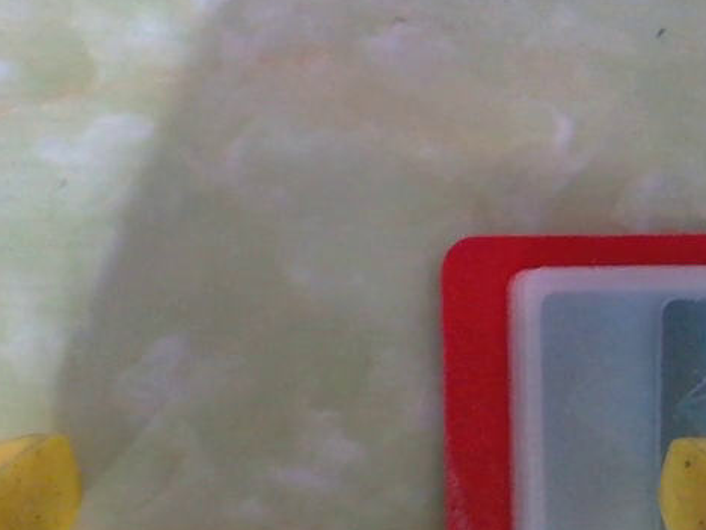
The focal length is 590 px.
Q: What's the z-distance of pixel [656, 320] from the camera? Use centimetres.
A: 10.2 cm
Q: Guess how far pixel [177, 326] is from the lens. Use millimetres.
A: 100 mm
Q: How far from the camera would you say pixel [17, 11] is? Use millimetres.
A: 98 mm
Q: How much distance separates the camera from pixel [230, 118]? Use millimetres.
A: 102 mm
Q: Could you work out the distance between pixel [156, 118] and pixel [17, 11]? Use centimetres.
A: 2.9 cm
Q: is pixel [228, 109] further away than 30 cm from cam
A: no
